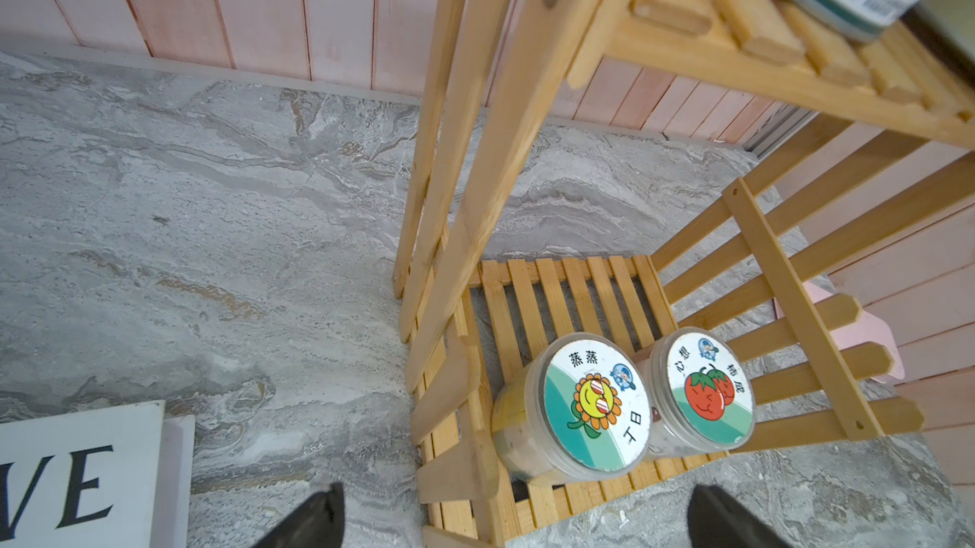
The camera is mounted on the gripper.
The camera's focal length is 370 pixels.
L/R offset to the sunflower jar from the tips? Give it in cm.
Answer:
That's 4.8cm to the right.
What is the projected distance from the fingertips to the sunflower jar along the approach direction? Give it in cm.
Answer:
Roughly 10.9cm.
